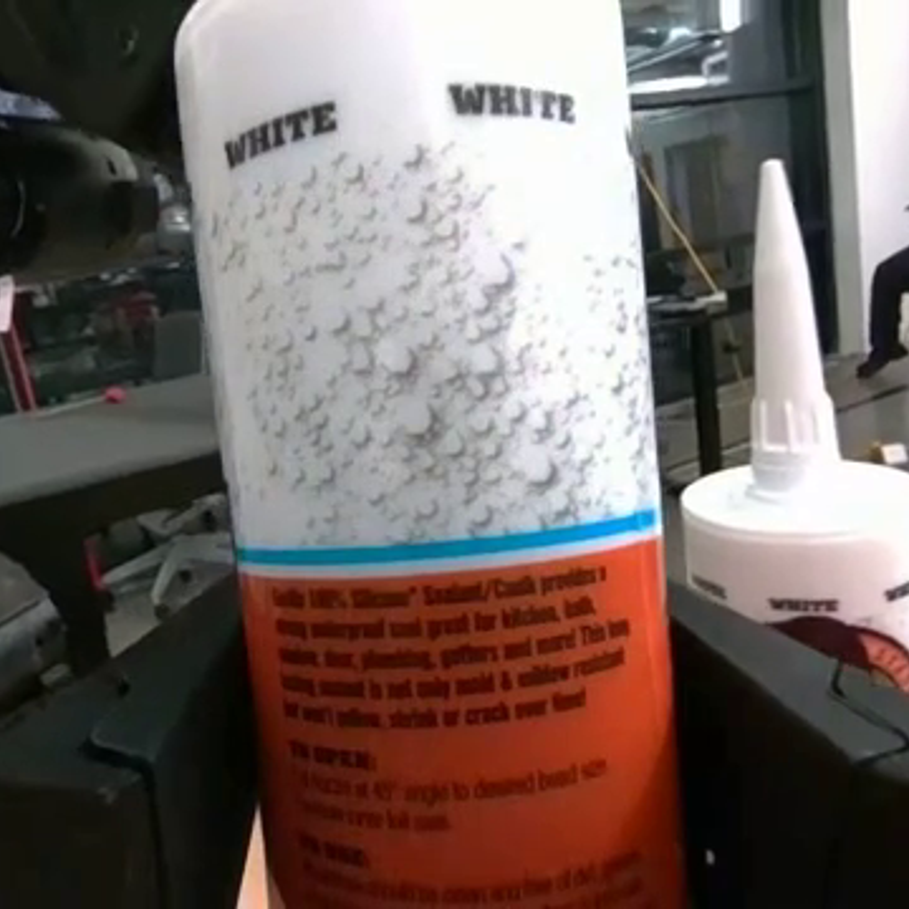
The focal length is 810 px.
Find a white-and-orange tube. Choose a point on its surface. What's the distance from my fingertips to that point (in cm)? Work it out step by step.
Where the fingertips would meet: pixel (455, 591), depth: about 10.9 cm
White-and-orange tube: pixel (427, 455), depth: about 6.9 cm
Forward = object depth - fingertip depth = 6.9 - 10.9 = -4.0 cm
Right of the fingertips: about -0.6 cm
Down from the fingertips: about -1.8 cm
Total distance = sqrt(forward^2 + right^2 + down^2) = sqrt((-4.0)^2 + (-0.6)^2 + (-1.8)^2) = 4.4 cm
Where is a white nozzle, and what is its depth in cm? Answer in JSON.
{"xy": [786, 354], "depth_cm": 17.1}
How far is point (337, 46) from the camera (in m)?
0.068
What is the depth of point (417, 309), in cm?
6.9
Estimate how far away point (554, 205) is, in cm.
7.1
